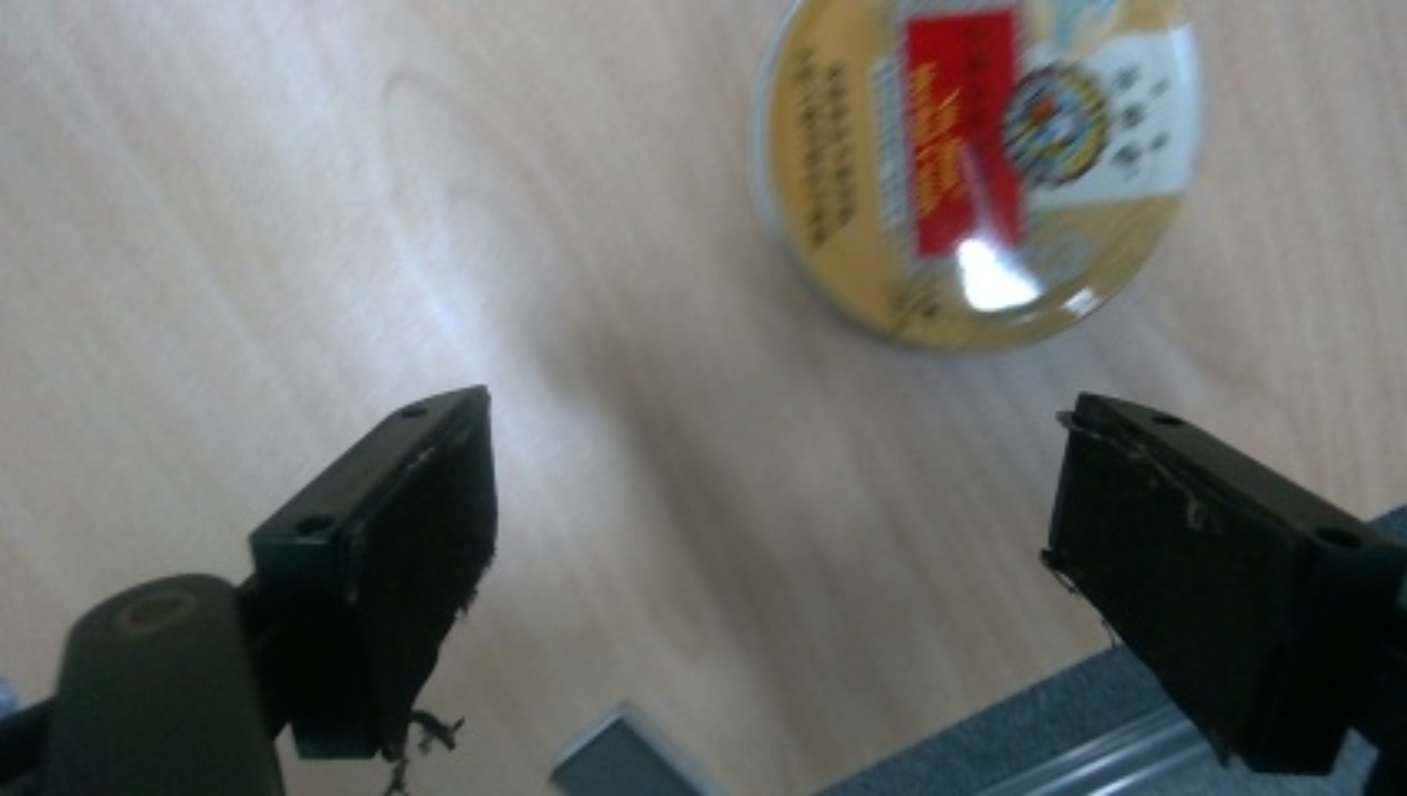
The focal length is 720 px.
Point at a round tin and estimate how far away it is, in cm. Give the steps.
Pixel: (980, 124)
Opposite edges: (754, 175), (1189, 175)
Size in pixels = 1189 − 754 = 435 px
Actual size ≈ 7.1 cm
Depth = focal length × actual size / size in pixels = 720 × 7.1 / 435 = 11.8 cm
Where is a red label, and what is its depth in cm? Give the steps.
Pixel: (960, 74)
Opposite edges: (911, 135), (1000, 133)
Size in pixels = √((1000 − 911)² + (135 − 133)²) = 89 px
Actual size ≈ 1.4 cm
Depth = focal length × actual size / size in pixels = 720 × 1.4 / 89 = 11.3 cm
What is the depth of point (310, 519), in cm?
6.4
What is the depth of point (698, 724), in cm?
15.7
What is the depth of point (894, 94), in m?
0.11
